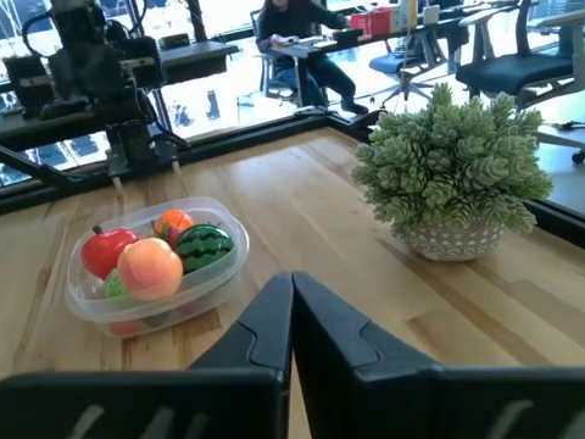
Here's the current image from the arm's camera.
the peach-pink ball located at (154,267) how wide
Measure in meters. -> Just about 0.051 m.
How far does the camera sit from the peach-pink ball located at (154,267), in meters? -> Its depth is about 0.325 m.
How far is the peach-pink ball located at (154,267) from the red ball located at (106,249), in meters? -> Roughly 0.088 m in a straight line.
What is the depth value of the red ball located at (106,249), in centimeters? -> Roughly 38.6 cm.
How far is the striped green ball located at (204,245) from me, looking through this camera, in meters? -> About 0.363 m.
